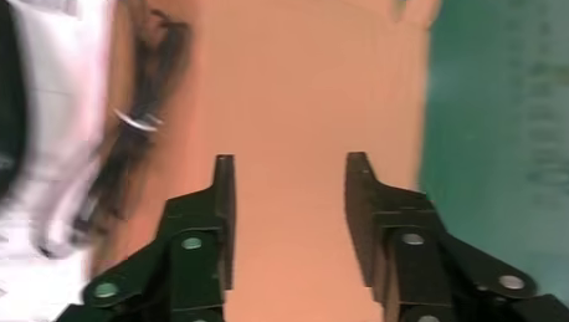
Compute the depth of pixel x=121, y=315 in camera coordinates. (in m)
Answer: I'd estimate 0.105 m.
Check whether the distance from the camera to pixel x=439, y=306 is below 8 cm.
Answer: No.
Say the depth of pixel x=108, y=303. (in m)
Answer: Approximately 0.106 m.
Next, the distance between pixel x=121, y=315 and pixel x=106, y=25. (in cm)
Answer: The distance is about 23.6 cm.
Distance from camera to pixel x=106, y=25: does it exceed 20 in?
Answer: No.
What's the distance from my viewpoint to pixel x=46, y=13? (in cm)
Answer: Roughly 27.8 cm from the viewpoint.
